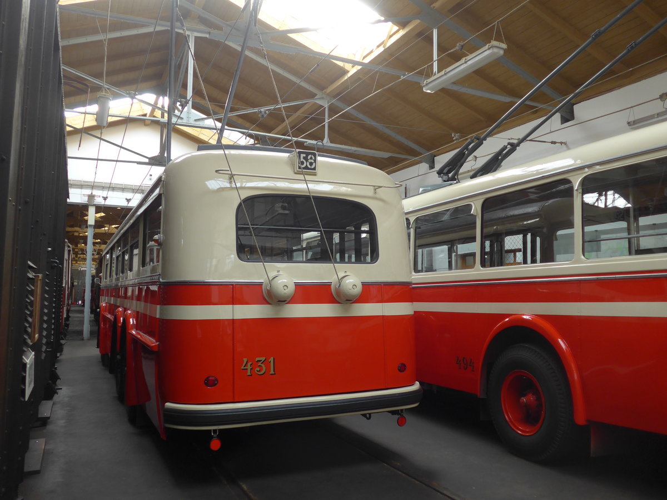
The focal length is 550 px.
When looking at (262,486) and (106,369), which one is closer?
(262,486)

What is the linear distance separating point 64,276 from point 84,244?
23.8 metres

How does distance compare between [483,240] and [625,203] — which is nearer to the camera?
[625,203]

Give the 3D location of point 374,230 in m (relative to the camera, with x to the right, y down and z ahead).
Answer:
(0.35, -0.17, 4.72)

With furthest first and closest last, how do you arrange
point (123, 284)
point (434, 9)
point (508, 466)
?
point (434, 9) → point (123, 284) → point (508, 466)

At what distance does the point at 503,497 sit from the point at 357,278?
1914 millimetres

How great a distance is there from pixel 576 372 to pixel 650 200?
1405mm

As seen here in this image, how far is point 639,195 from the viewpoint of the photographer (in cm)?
394

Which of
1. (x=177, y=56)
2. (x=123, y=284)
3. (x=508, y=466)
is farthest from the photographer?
(x=177, y=56)

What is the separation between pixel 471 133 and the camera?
14.9m

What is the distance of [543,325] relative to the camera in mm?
4578

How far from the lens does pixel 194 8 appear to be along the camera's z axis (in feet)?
39.5

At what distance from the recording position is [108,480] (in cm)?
434

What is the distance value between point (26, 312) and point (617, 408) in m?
3.95

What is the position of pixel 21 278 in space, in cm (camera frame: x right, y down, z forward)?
(-159, 14, 278)

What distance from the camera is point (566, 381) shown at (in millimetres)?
4418

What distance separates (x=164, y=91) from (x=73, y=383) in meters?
13.0

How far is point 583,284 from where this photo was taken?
428 cm

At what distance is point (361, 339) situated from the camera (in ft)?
14.5

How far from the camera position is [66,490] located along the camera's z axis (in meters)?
4.12

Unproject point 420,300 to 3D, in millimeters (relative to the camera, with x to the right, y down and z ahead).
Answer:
(1000, 585, 6293)

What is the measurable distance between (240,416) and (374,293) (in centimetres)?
145
